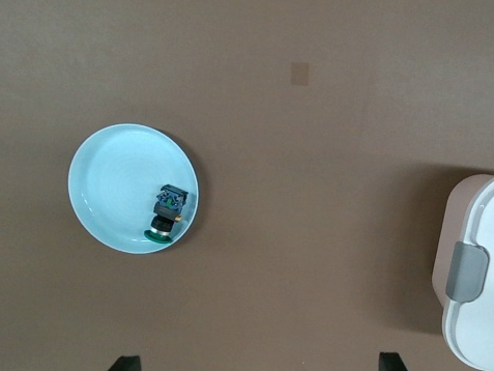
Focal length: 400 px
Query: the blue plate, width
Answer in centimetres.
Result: 18 centimetres.
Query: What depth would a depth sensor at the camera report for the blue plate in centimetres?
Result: 57 centimetres.
